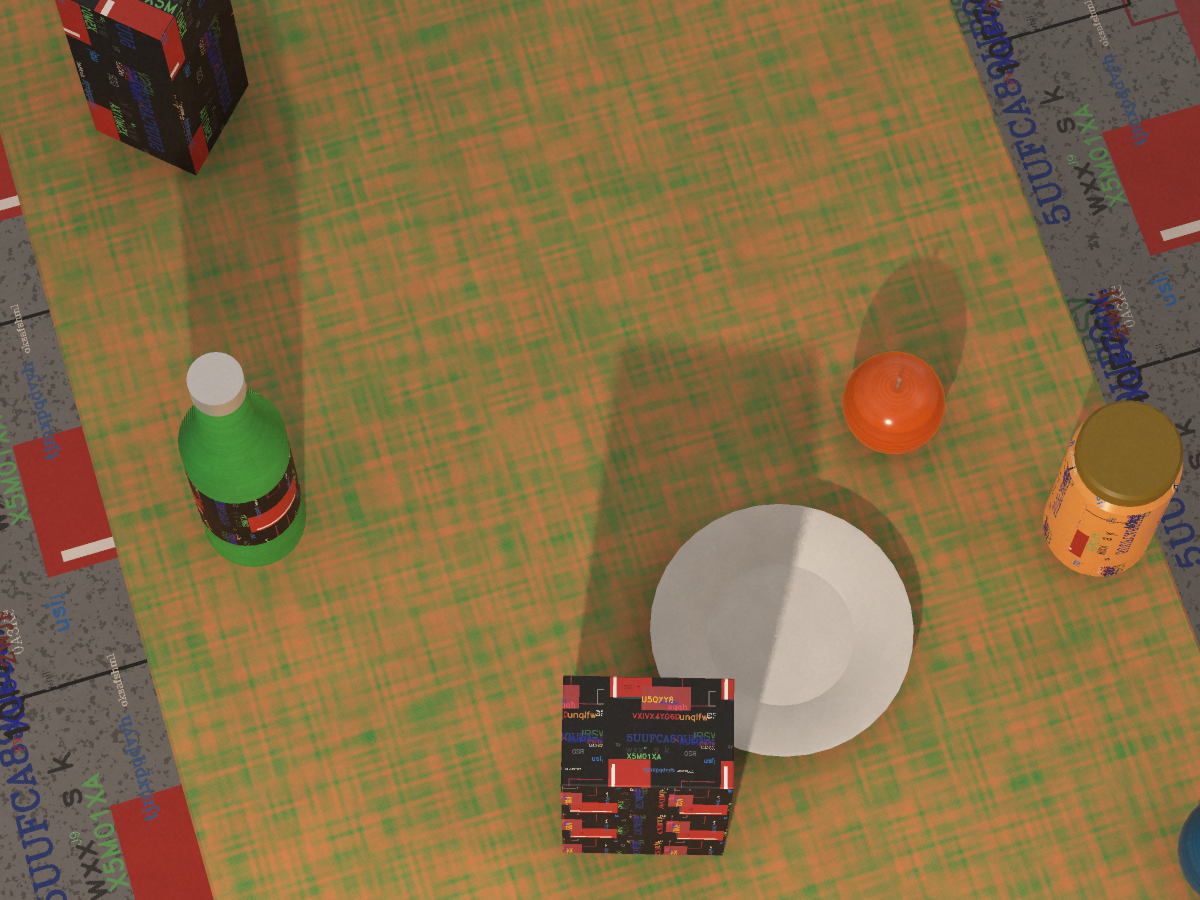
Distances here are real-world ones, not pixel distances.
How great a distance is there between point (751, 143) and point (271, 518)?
1.294 ft

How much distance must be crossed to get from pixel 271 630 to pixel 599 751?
0.892ft

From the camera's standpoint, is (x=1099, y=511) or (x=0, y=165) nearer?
(x=1099, y=511)

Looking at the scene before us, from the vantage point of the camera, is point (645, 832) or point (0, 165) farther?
point (0, 165)

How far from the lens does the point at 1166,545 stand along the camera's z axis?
111.75 inches

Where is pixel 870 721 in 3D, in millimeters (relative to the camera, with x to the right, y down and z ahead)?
(155, 156, 1967)

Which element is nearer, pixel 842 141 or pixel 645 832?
pixel 645 832

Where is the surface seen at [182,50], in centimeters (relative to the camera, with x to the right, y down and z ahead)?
(-24.0, -22.9, 196.8)

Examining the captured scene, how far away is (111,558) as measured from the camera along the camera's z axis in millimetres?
2832

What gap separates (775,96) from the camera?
2.118m

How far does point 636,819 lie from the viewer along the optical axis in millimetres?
1877

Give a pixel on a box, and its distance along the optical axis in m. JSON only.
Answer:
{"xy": [646, 764], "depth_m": 1.813}

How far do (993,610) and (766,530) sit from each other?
0.141 meters

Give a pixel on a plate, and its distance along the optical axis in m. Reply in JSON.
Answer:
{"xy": [786, 625], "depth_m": 1.998}

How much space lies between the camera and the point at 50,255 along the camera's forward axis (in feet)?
6.825

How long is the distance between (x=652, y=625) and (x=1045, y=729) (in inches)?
9.24

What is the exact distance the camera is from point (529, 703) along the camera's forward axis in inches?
78.19

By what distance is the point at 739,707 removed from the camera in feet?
6.485

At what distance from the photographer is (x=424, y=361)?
2.058 meters
